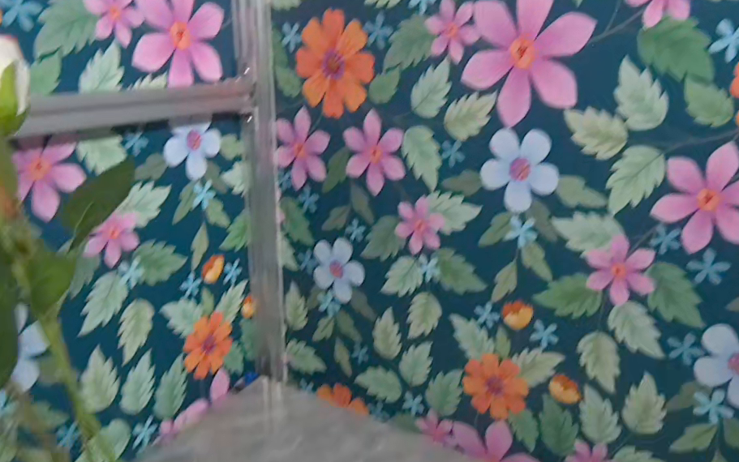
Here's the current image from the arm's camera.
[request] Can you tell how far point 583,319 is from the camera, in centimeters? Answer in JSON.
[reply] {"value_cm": 61.2}
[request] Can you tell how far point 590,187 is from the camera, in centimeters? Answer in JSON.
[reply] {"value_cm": 57.2}
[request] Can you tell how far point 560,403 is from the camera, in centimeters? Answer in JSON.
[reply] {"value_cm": 65.2}
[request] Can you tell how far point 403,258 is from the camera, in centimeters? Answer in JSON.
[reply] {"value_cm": 72.1}
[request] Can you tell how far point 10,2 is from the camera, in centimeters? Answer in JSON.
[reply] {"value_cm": 51.5}
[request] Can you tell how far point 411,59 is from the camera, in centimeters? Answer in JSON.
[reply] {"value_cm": 64.7}
